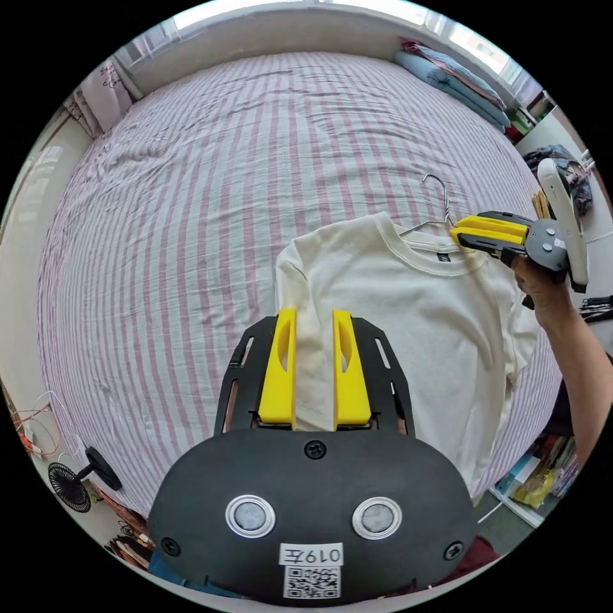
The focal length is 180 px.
How far off is the surface at (391, 293) from whoever took this picture? Report lengths in mm. Roughly is fine. Format: JSON
Answer:
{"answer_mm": 250}
How far into the scene is the surface at (384, 322), counting from the camera? Report lengths in mm. Roughly is fine. Format: JSON
Answer:
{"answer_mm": 248}
Please determine how far apart the surface at (384, 322) and the surface at (182, 415) are. Report lengths in mm. Roughly is fine. Format: JSON
Answer:
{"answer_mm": 369}
Guess how far the surface at (385, 260) is from the lens. Report lengths in mm. Roughly is fine. Format: JSON
Answer:
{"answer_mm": 251}
How far does the surface at (317, 227) lie from the point of view of this shot? Report lengths in mm. Roughly is fine. Format: JSON
Answer:
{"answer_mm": 258}
Less than 500 mm between the lens and the surface at (349, 155)? Format: JSON
Answer:
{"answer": true}
Could you check if the surface at (182, 415) is closer to the camera than 500 mm? Format: JSON
Answer:
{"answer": true}
